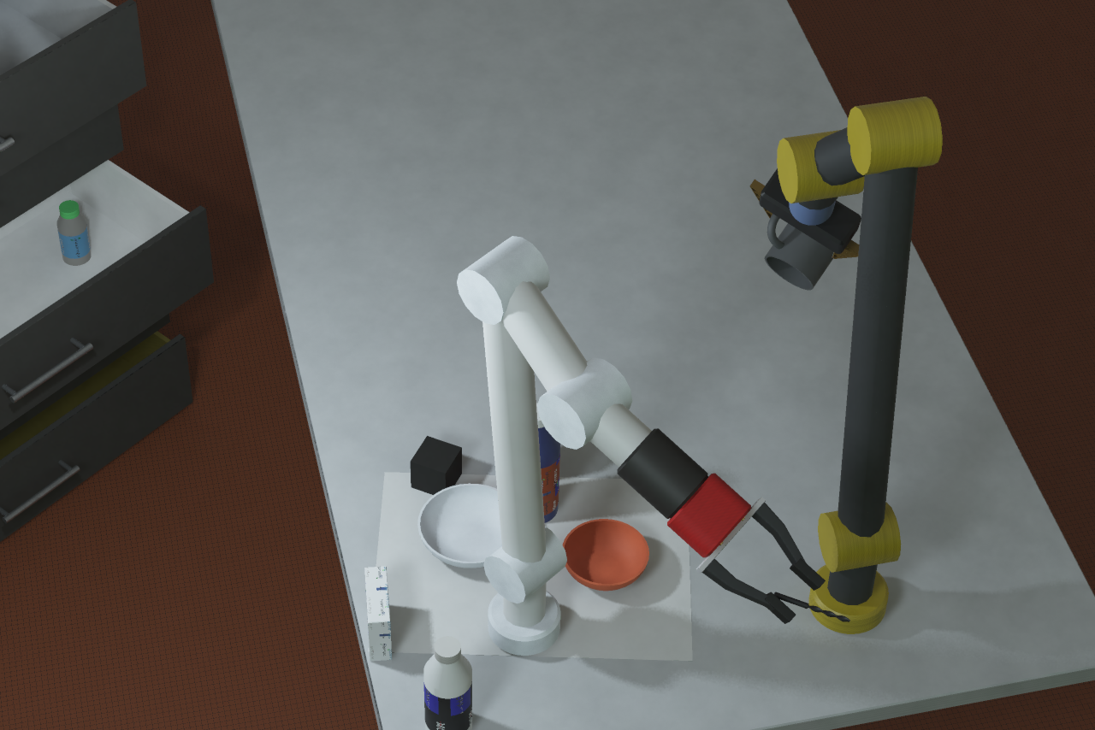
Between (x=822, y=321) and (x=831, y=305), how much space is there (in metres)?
0.036

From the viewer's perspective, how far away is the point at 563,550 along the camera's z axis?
8.975 feet

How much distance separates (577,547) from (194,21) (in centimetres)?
213.2

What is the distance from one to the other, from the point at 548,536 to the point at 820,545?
0.332 meters

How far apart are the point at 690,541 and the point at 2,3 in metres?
1.730

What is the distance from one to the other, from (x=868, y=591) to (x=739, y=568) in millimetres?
174

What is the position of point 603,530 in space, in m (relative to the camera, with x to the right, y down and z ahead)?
(0.070, 0.206, 2.916)

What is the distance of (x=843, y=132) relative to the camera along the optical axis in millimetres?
2488

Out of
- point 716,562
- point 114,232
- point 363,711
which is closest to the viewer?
point 716,562

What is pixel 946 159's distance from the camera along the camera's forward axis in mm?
4433

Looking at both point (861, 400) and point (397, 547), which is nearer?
point (861, 400)

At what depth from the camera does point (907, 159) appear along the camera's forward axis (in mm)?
2421

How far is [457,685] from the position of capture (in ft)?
8.651

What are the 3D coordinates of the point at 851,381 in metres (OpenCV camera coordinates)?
(0.340, 0.019, 2.624)

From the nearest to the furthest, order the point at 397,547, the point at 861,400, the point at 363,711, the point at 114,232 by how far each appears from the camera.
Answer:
the point at 861,400 < the point at 397,547 < the point at 363,711 < the point at 114,232

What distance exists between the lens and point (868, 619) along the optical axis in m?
2.817

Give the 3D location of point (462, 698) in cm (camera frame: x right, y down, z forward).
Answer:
(-9.6, 37.8, 265.6)

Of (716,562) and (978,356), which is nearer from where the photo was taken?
(716,562)

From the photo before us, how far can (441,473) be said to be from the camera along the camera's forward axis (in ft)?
9.656

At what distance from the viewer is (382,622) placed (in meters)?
2.741

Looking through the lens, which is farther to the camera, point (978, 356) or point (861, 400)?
point (978, 356)

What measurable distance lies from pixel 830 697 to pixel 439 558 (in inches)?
19.72

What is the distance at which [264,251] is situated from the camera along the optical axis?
4211 mm
